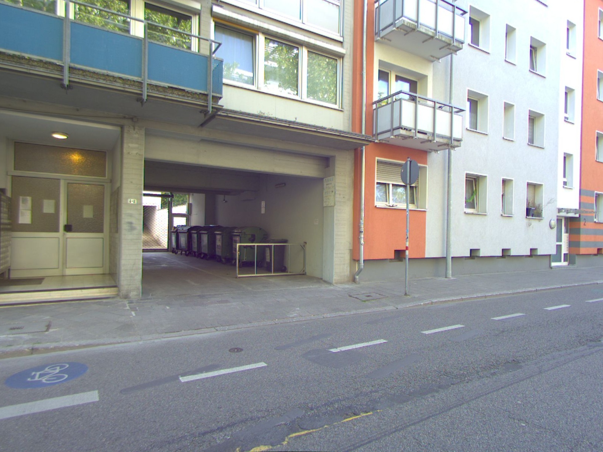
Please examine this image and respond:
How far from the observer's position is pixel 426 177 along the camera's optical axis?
1178 cm

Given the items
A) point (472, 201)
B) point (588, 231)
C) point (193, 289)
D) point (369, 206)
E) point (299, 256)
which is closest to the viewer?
point (193, 289)

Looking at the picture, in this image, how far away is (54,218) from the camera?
878 cm

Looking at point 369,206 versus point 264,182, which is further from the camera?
point 264,182

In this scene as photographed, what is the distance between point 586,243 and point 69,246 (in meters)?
20.8

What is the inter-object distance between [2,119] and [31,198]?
207 centimetres

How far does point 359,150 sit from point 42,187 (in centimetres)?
795

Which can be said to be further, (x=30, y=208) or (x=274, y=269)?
(x=274, y=269)

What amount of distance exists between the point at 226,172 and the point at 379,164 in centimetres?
583

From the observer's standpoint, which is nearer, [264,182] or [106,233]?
[106,233]

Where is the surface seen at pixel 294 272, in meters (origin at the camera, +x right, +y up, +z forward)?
(-0.21, -1.37, 11.43)

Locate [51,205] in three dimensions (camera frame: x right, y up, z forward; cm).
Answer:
(-600, 47, 878)

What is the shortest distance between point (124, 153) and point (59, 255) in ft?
11.4

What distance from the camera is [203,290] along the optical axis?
26.7ft

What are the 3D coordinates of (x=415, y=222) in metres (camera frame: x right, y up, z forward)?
(3.52, 0.10, 11.52)

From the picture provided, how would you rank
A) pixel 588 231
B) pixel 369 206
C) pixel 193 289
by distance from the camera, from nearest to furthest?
pixel 193 289 → pixel 369 206 → pixel 588 231

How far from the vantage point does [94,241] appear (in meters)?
9.25

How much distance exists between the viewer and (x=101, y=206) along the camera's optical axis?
9336mm

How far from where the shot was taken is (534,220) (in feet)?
49.8

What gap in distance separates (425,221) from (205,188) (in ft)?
30.2

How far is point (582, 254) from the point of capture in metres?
17.7

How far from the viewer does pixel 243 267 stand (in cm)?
1220

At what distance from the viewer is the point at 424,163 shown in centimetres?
1172
